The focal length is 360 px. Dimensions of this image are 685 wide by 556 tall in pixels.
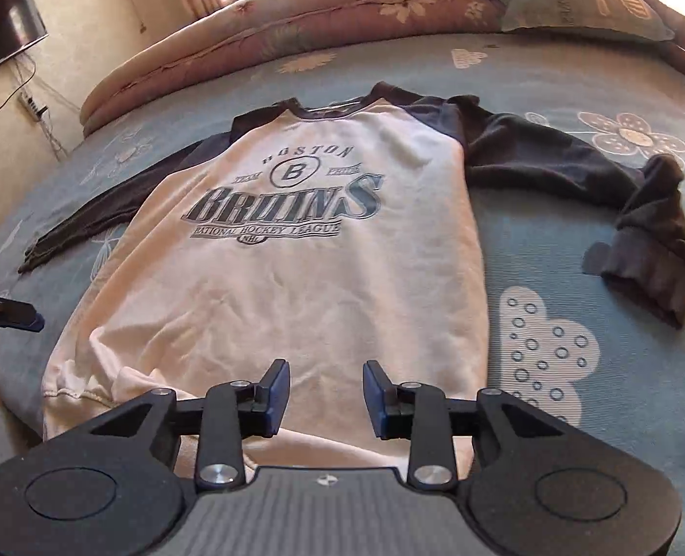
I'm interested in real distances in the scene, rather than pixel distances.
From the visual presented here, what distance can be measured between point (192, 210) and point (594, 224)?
16.62 inches

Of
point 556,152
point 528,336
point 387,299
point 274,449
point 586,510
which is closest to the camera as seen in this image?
point 586,510

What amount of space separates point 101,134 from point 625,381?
1505mm

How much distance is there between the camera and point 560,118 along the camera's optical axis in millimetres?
370

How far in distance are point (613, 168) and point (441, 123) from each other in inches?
8.27

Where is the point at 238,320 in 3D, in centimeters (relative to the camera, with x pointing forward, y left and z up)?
(27.6, 8.1, -3.3)

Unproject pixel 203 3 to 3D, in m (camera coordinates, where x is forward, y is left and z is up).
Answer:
(1.888, 0.955, 1.965)

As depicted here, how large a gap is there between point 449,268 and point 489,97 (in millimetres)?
331

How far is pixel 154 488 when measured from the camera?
0.156 ft

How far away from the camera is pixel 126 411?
7.5 centimetres

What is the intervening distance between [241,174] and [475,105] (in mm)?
305

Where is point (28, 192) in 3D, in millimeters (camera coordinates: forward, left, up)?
(958, 1175, 334)

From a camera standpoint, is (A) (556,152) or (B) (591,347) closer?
(B) (591,347)

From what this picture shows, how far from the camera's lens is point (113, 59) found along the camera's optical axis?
5.706ft

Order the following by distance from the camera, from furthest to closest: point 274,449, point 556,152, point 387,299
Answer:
1. point 556,152
2. point 387,299
3. point 274,449

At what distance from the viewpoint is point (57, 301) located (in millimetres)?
387

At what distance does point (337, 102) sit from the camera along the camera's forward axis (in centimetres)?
51.5

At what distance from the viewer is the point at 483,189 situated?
308mm

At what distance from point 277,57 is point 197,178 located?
66.2 centimetres

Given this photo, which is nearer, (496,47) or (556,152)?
(556,152)

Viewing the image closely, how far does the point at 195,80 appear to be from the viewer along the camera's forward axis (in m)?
0.987

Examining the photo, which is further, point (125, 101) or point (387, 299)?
point (125, 101)

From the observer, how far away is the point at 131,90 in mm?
1078
